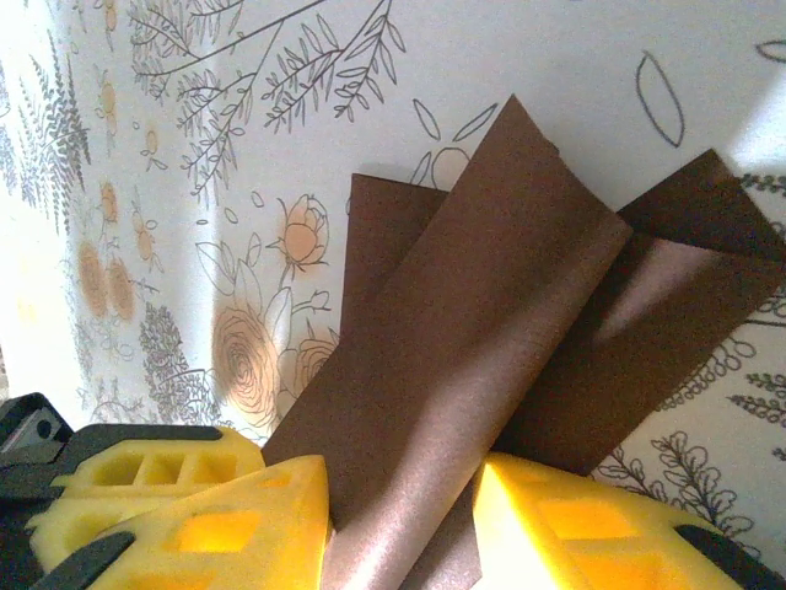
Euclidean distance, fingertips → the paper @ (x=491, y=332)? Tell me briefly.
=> Distance from the claw tips to the paper @ (x=491, y=332) is estimated at 3.7 cm.
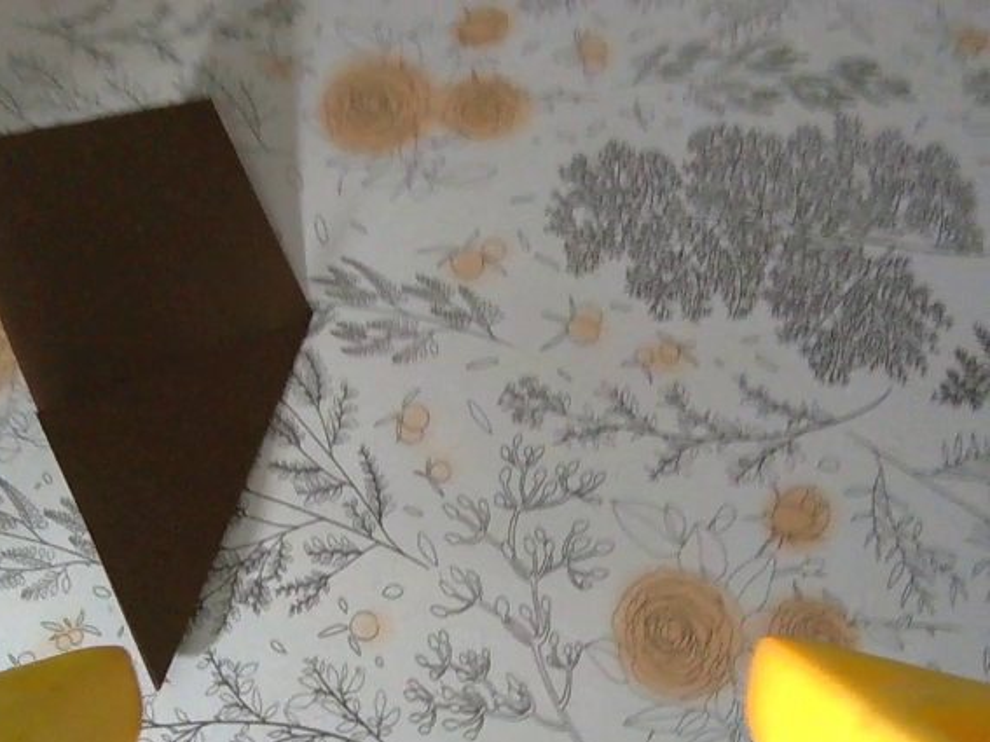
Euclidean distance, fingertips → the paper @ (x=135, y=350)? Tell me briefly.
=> Distance from the claw tips to the paper @ (x=135, y=350) is estimated at 18.1 cm.
